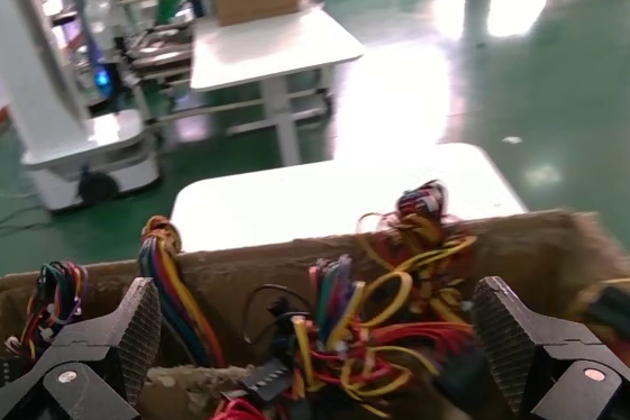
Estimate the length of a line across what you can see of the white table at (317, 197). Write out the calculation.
Real span ≈ 58.7 cm
Opposite edges: (172, 215), (502, 175)
Span in the image = √((502 - 172)² + (215 - 175)²) = 332 px
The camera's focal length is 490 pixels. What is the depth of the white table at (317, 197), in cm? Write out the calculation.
Depth = focal length × real span / span in the image = 490 × 58.7 / 332 = 86.6 cm
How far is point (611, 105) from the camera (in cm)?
247.7
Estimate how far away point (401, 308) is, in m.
0.270
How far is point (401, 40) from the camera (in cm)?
371.4
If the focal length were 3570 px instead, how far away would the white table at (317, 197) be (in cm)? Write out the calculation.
Depth = focal length × real span / span in the image = 3570 × 58.7 / 332 = 631.2 cm
